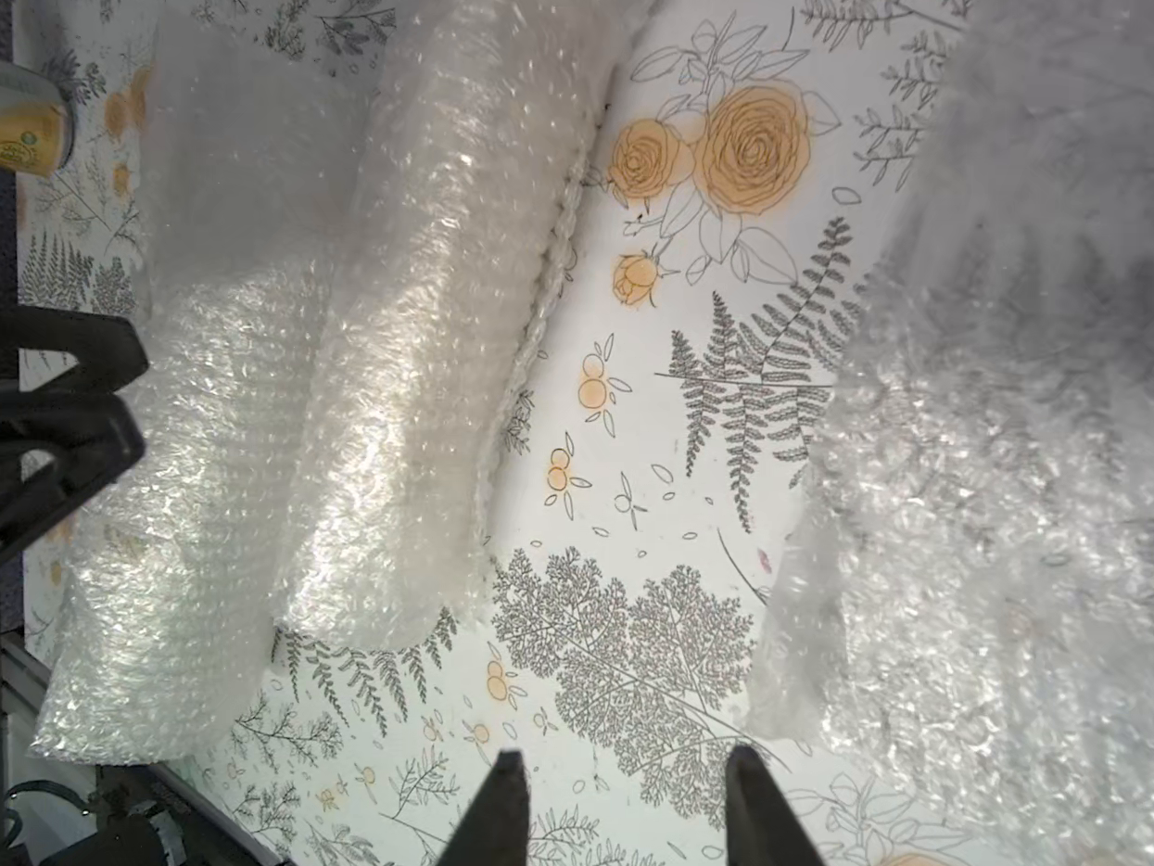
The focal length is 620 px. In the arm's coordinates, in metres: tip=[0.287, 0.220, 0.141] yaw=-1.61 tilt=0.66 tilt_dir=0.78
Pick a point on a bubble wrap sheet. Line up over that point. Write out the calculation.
Bubble wrap sheet: at (1138, 600)
Going straight down, the gripper lands at: (814, 584)
Error right in the picture ≈ 0.084 m
Error up in the picture ≈ 0.007 m (measured in the arm's xy plane; from this camera angle, the point appears below the landing spot)
Picture right, in the arm's axes = (cos(yaw), sin(yaw)) = (cos(-1.61), sin(-1.61)) = (-0.039, -0.999)
Picture up, in the arm's axes = (-sin(yaw), cos(yaw)) = (0.999, -0.039)
Move = error right * picture right + error up * picture up = 0.084 * (-0.039, -0.999) + 0.007 * (0.999, -0.039) = (0.004, -0.084) m
Goal = tip + move = (0.287, 0.220) + (0.004, -0.084) = (0.291, 0.136) m
Length of the move = sqrt(0.004^2 + (-0.084)^2) = 0.084 m
Already lined up (within 0.02 m)? 0.084 >= 0.02, so no
